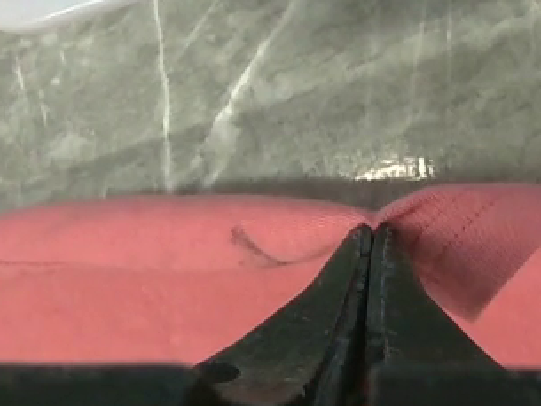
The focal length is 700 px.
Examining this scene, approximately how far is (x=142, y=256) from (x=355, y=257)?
0.591 feet

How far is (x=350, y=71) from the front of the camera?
0.850 feet

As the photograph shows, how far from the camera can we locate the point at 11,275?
0.323 m

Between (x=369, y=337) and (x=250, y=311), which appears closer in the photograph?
(x=369, y=337)

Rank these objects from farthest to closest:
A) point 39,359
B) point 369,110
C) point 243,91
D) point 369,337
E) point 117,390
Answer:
point 39,359, point 243,91, point 369,110, point 369,337, point 117,390

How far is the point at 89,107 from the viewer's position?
0.315 meters

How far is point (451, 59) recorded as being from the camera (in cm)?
24.1

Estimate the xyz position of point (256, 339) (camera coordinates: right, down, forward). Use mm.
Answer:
(-1, 17, 90)

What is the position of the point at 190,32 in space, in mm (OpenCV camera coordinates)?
(-32, -69, 290)

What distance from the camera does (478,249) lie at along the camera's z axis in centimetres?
14.5

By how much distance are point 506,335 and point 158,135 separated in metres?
0.160

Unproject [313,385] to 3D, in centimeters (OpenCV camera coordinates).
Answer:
(0.4, 1.8, 7.2)

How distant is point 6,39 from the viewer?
33.4cm

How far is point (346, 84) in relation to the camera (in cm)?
26.0

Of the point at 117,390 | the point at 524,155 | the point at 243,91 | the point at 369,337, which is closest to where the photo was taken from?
the point at 117,390

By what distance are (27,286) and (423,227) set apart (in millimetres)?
219

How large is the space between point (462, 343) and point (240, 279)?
19.3 centimetres

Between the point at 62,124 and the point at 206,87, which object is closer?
the point at 206,87

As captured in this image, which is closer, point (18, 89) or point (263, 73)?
point (263, 73)

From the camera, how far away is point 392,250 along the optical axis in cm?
12.6

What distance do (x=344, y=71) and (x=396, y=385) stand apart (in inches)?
9.24

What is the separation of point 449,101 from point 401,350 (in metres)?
0.175

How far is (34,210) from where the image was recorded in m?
0.326
